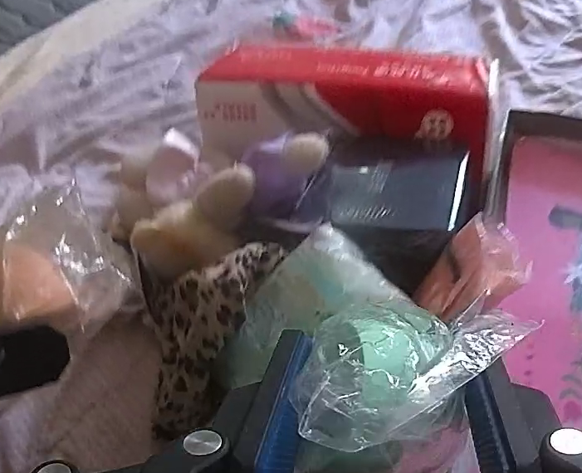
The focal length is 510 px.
* **shallower of the leopard-print cloth at [206, 309] and the dark box at [393, 192]:** The leopard-print cloth.
* **larger camera distance the mint packet at [309, 274] or pixel [374, 66]:** Pixel [374, 66].
* **the purple plush at [281, 162] distance from lens:** 224 millimeters.
